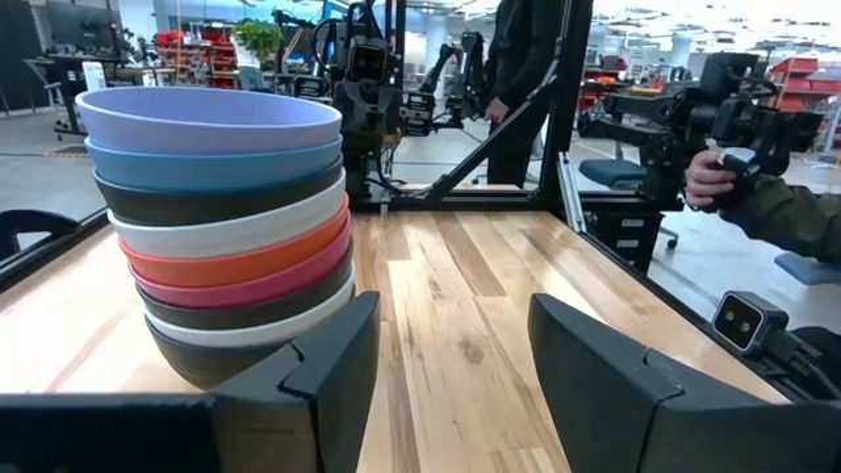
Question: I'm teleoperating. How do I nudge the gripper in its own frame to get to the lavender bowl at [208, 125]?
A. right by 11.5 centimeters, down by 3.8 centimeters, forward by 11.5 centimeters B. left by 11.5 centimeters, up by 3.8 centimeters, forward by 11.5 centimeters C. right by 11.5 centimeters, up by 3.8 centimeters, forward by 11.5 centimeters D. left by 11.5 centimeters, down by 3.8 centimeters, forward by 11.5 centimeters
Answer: B

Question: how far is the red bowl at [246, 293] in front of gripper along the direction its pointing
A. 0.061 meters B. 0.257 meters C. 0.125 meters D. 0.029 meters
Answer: C

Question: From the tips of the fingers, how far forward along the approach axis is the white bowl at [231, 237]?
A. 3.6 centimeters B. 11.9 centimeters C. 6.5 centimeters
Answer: B

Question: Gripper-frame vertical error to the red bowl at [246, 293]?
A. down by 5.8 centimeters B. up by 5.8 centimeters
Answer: A

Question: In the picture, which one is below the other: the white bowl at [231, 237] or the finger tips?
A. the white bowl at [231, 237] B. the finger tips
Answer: B

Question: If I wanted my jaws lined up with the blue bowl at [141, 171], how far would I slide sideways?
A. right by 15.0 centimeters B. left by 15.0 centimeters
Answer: B

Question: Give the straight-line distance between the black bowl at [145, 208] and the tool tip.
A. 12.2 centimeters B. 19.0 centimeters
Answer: B

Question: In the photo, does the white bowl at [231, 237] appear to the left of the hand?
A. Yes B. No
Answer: A

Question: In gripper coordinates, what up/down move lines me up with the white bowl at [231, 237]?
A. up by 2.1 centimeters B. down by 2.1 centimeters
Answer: B

